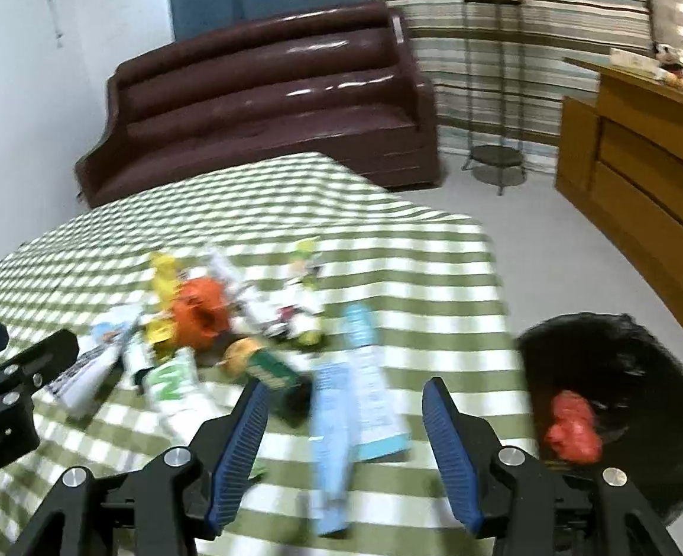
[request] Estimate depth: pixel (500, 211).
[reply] Looks like 1447 mm.
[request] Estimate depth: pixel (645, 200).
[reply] Looks like 891 mm.
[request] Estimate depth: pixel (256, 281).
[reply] Looks like 279 mm.
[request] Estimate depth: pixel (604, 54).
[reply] Looks like 1146 mm.
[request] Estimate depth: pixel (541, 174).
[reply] Looks like 1697 mm.
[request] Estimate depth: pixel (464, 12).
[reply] Looks like 1323 mm.
